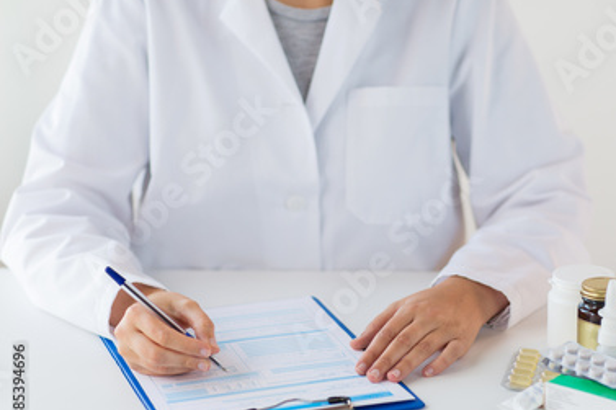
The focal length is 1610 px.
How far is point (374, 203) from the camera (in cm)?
180.1
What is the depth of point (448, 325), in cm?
149.7
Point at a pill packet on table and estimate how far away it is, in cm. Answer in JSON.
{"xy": [600, 368], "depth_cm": 136.1}
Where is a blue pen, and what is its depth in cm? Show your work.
Location: (151, 306)
Edges: (105, 268), (226, 371)
Size in the image = sqrt((226 - 105)^2 + (371 - 268)^2) = 159 px
Physical size: about 14.7 cm
Distance from the camera = focal length * physical size / size in the image = 1610 * 14.7 / 159 = 148.8 cm
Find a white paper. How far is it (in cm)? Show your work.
Location: (265, 366)
Edges: (144, 389), (357, 353)
Size in the image = sqrt((357 - 144)^2 + (389 - 353)^2) = 216 px
Physical size: about 19.3 cm
Distance from the camera = focal length * physical size / size in the image = 1610 * 19.3 / 216 = 143.9 cm
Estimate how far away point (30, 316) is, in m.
1.605
